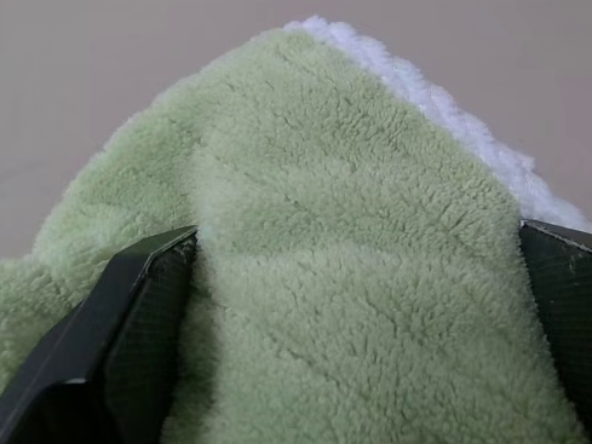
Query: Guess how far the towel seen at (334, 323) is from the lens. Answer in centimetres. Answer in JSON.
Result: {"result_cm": 7.6}
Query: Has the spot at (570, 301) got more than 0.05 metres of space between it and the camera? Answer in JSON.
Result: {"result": true}
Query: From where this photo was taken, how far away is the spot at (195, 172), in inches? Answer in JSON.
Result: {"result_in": 4.1}
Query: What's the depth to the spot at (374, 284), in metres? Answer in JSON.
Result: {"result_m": 0.079}
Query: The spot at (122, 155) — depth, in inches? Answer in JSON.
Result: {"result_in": 4.1}
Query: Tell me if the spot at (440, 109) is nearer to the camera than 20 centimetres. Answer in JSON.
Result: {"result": true}
